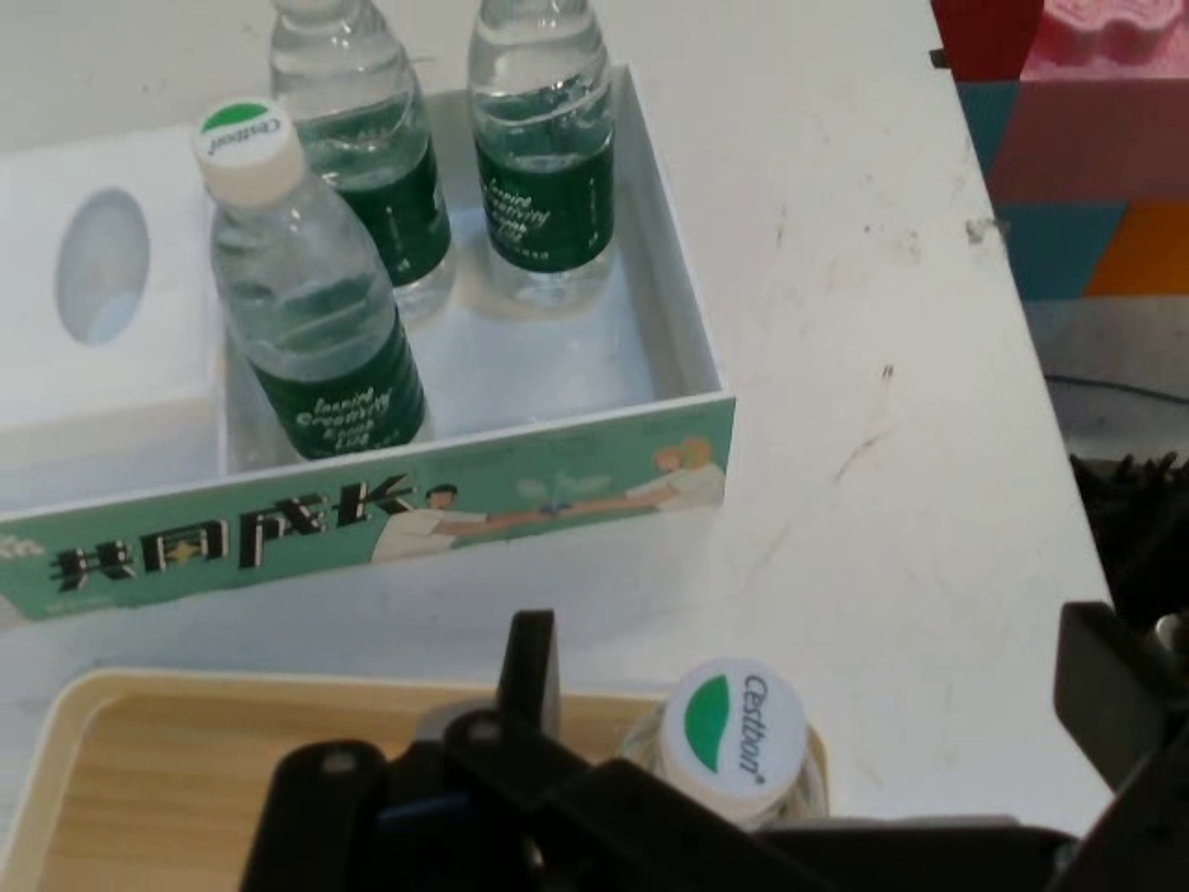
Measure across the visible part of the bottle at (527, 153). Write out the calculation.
Actual span ≈ 5.6 cm
Opposite edges: (478, 157), (612, 147)
Span in pixels = √((612 - 478)² + (157 - 147)²) = 134 px
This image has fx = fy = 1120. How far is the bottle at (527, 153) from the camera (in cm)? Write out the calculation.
Distance = focal length × actual span / span in pixels = 1120 × 5.6 / 134 = 46.8 cm
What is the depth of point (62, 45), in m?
0.674
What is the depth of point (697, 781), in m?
0.243
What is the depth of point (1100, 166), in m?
1.031
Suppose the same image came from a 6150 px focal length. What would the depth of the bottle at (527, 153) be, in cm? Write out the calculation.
Distance = focal length × actual span / span in pixels = 6150 × 5.6 / 134 = 257.0 cm
